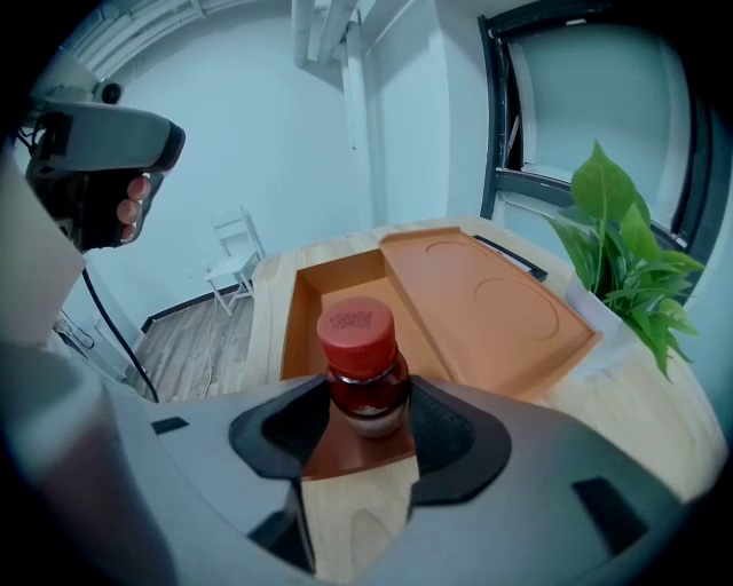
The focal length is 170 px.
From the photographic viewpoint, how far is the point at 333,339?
7.4cm

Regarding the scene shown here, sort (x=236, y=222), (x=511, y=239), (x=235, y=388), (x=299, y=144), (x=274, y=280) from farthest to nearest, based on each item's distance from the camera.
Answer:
(x=236, y=222), (x=299, y=144), (x=235, y=388), (x=511, y=239), (x=274, y=280)

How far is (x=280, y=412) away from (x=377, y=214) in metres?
1.515

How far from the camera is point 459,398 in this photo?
0.070 metres

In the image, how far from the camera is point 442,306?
0.143 metres

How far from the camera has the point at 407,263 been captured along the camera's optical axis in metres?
0.203

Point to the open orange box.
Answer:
(332,298)

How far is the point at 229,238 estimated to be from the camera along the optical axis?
1.352 m

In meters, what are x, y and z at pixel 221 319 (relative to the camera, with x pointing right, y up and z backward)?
(-1.358, -0.256, -1.309)

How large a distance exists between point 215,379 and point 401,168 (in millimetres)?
1881

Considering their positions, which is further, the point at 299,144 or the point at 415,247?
the point at 299,144

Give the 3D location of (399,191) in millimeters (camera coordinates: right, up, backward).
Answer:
(222, 730, -1141)

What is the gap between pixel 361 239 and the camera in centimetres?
47.1

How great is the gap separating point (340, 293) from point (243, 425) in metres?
0.232

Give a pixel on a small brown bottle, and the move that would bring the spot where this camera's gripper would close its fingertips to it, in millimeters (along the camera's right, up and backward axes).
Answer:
(363, 369), offset (5, 16, 28)

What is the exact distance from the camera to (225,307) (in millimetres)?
1293

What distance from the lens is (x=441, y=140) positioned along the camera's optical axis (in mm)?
591

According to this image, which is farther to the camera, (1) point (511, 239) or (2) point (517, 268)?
(1) point (511, 239)

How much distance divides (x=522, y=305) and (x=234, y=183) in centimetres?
193.9
